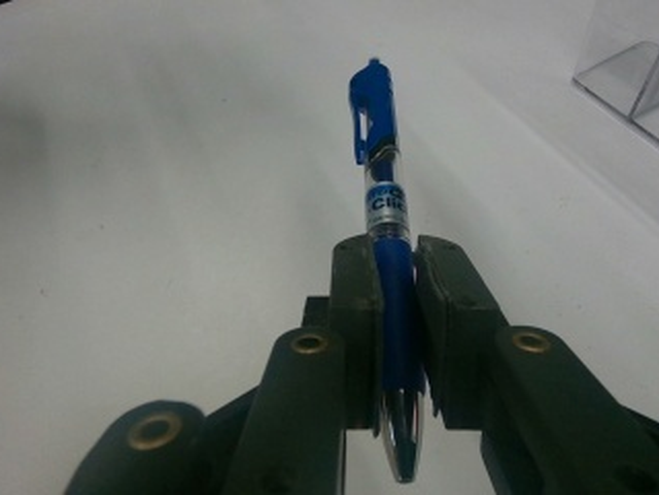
The pen at column 379, row 186 sits 108mm from the camera.
Relative to the camera, pixel column 585, row 203 sits at a depth of 199mm.
The camera sees pixel column 491, row 333 at a depth of 71mm.
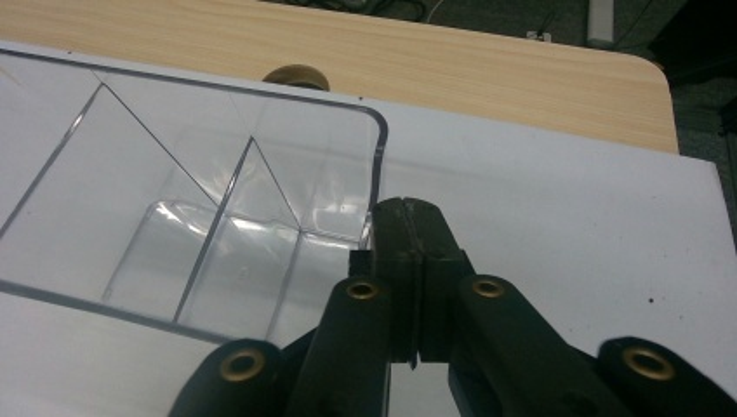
Pixel column 680, row 318 sits 169mm from the camera.
Relative to the camera, the box at column 218, row 200 sits at a depth of 201mm.
The camera sees pixel column 136, row 204 at a depth of 202mm.
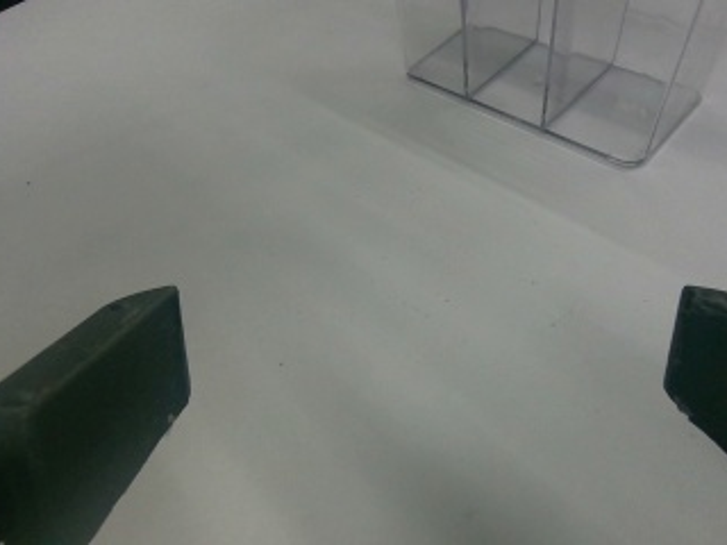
Pixel column 573, row 228 sits 182mm from the camera.
Relative to the camera, pixel column 14, row 328 sits at a depth of 205mm.
The camera sees pixel column 196, row 321 at a depth of 190mm.
